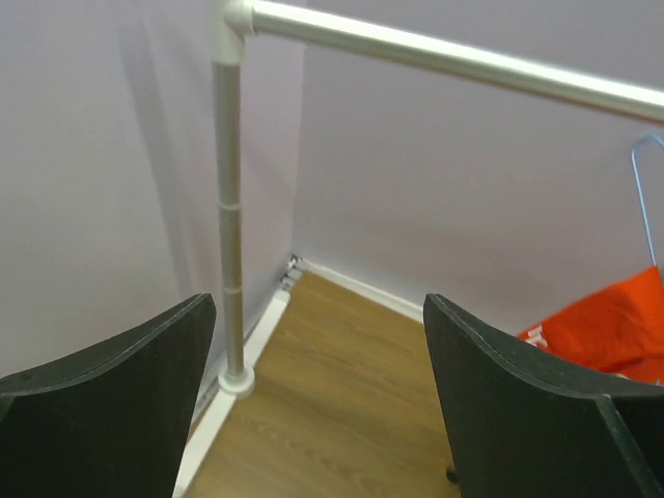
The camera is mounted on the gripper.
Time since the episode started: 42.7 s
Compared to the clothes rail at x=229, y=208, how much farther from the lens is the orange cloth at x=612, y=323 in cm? 5.7
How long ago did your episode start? 42.7 s ago
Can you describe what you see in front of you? I see a pale metal rail frame standing over a wood-look floor between plain light walls, with an orange cloth and part of a blue hanger on the right and two dark gripper fingers in the foreground.
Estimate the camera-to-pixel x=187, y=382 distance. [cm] 12.5
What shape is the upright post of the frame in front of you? A straight cylinder.
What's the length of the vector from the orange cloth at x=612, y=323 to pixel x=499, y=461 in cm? 44.1
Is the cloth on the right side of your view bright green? No, it's orange.
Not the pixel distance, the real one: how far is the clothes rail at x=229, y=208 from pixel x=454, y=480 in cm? 51.7
